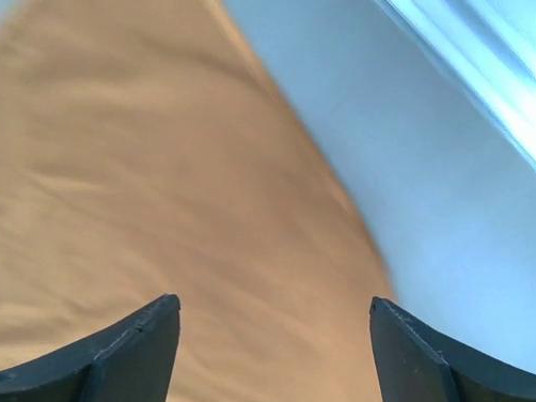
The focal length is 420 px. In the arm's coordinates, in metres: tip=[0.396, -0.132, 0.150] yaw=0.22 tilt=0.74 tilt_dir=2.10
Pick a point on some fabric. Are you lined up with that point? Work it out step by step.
Fabric: pixel (125, 160)
Where the gripper would land if lowered straight down: (332, 247)
Error right in the image ≈ -0.152 m
Error up in the image ≈ 0.058 m
Image right, in the arm's axes = (cos(yaw), sin(yaw)) = (cos(0.22), sin(0.22)) = (0.976, 0.218)
Image up, in the arm's axes = (-sin(yaw), cos(yaw)) = (-0.218, 0.976)
Move = error right × image right + error up × image up = -0.152 × (0.976, 0.218) + 0.058 × (-0.218, 0.976) = (-0.161, 0.023) m
Target = tip + move = (0.396, -0.132) + (-0.161, 0.023) = (0.235, -0.109) m
Distance to move = √((-0.161)² + 0.023²) = 0.163 m
Lined up (within 0.02 m)? 0.163 ≥ 0.02, so no
